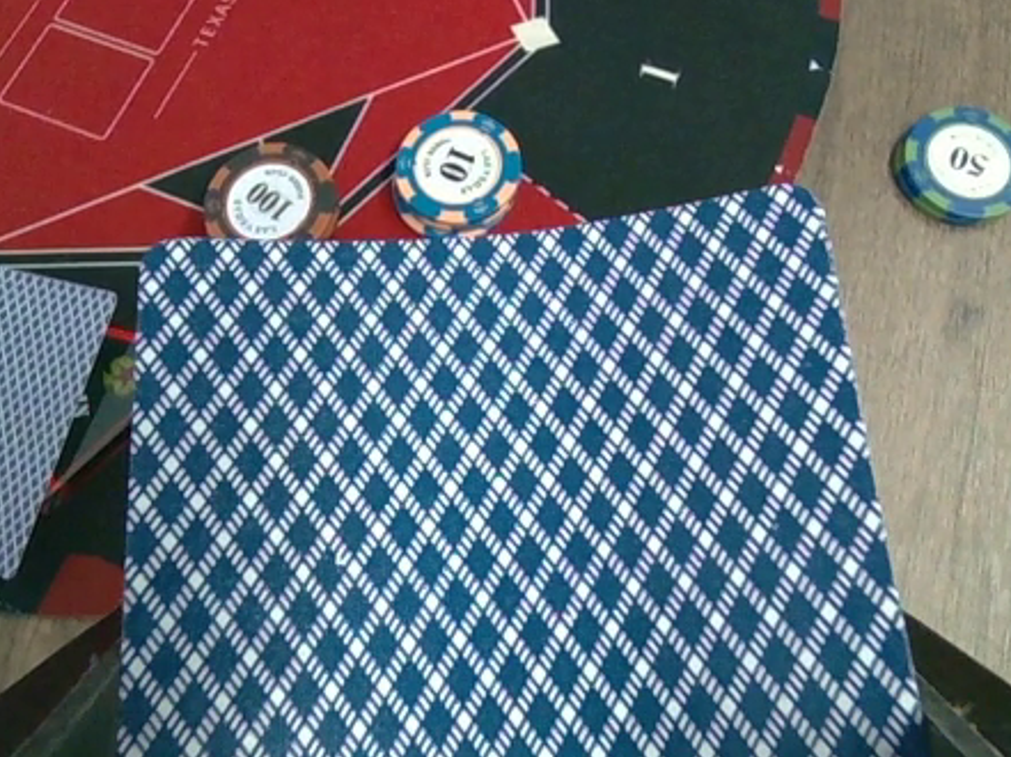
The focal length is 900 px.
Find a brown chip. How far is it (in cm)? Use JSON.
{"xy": [273, 191], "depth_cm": 27.0}
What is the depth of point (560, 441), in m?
0.073
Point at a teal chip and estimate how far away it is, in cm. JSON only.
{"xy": [966, 166], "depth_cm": 28.4}
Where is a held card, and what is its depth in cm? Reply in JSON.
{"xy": [516, 519], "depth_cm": 7.1}
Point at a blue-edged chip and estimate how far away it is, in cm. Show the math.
Position in the image: (457, 170)
Opposite edges: (393, 172), (523, 172)
Apparent size = 523 - 393 = 130 px
Physical size: about 4.1 cm
Depth = focal length * physical size / apparent size = 900 * 4.1 / 130 = 28.4 cm
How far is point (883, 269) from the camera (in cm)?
28.0
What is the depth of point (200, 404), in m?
0.075
